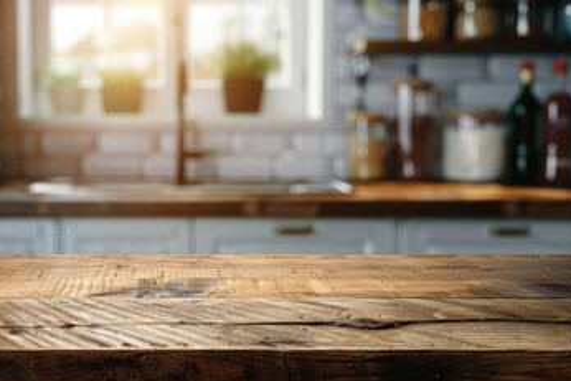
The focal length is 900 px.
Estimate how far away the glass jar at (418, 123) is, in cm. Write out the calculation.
Opposite edges: (417, 79), (419, 179)
True span ≈ 36.7 cm
Span in the image = √((419 − 417)² + (179 − 79)²) = 100 px
Distance = focal length × true span / span in the image = 900 × 36.7 / 100 = 330.3 cm
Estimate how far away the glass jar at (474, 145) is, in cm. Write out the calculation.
Opposite edges: (474, 108), (474, 182)
True span ≈ 25.9 cm
Span in the image = 182 − 108 = 74 px
Distance = focal length × true span / span in the image = 900 × 25.9 / 74 = 315.0 cm
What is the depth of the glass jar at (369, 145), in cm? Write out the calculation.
Opposite edges: (366, 110), (368, 180)
True span ≈ 25.3 cm
Span in the image = √((368 − 366)² + (180 − 110)²) = 70 px
Distance = focal length × true span / span in the image = 900 × 25.3 / 70 = 325.3 cm
